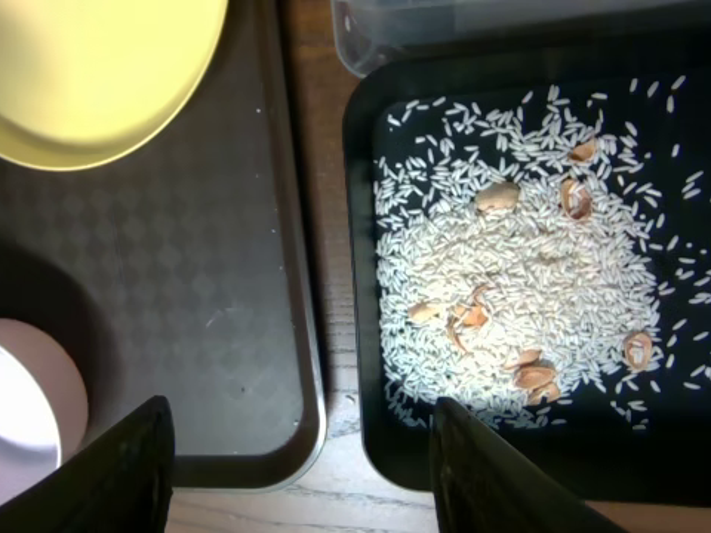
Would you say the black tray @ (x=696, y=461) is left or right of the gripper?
right
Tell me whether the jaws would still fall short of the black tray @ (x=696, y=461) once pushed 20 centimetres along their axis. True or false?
false
